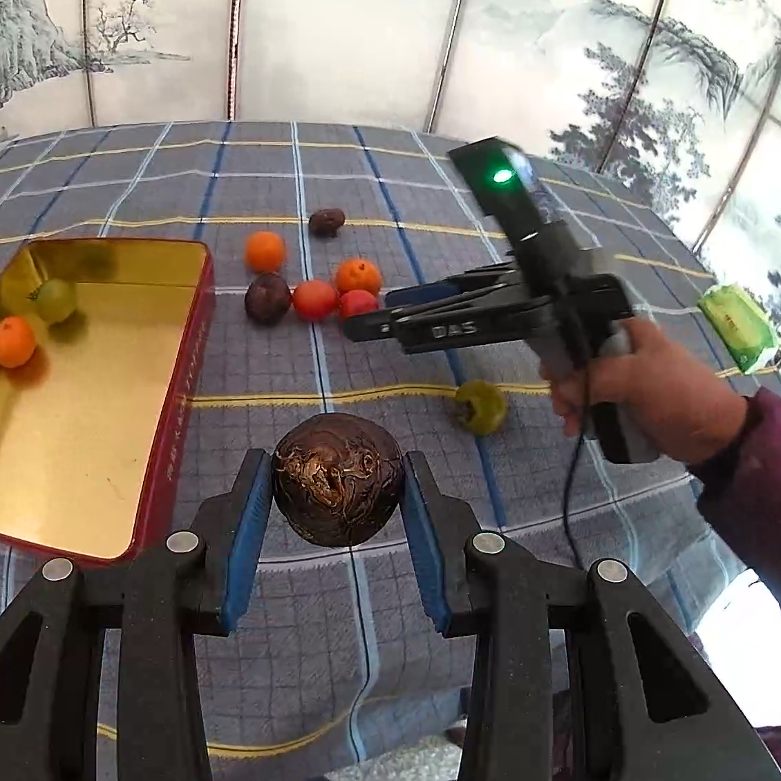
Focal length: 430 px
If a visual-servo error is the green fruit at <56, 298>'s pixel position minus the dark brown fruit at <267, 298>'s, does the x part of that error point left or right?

left

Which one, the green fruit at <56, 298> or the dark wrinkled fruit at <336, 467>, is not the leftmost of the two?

the dark wrinkled fruit

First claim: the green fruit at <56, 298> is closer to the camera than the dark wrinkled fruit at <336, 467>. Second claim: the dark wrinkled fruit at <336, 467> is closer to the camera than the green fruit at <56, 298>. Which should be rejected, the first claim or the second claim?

the first claim

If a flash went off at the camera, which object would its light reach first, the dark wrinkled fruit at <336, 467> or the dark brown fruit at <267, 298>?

the dark wrinkled fruit

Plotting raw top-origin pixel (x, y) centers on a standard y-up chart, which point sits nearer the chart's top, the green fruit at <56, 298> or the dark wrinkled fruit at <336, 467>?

the dark wrinkled fruit

